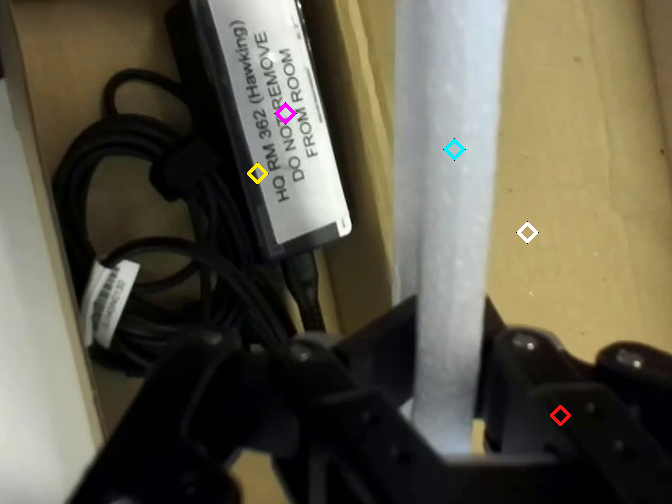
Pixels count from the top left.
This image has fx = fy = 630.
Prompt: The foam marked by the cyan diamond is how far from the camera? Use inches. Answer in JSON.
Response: {"answer_in": 4.7}

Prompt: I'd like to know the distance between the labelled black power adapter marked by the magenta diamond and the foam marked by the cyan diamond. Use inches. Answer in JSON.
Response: {"answer_in": 5.5}

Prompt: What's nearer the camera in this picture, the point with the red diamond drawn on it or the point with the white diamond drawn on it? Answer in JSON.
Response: {"answer": "point with the red diamond drawn on it"}

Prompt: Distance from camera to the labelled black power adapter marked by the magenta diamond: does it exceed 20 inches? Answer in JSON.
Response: {"answer": false}

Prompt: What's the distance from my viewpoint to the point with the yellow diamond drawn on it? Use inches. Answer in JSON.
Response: {"answer_in": 9.5}

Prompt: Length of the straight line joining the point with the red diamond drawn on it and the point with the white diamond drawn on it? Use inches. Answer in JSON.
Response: {"answer_in": 7.2}

